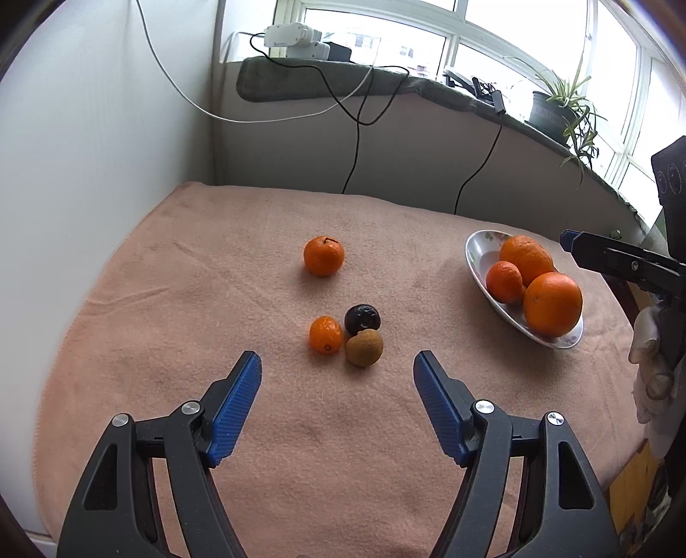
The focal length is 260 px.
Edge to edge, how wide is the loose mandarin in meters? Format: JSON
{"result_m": 0.037}

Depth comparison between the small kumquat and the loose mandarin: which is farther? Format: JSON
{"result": "loose mandarin"}

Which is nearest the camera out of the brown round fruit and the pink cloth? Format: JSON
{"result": "brown round fruit"}

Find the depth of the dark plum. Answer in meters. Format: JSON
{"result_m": 0.192}

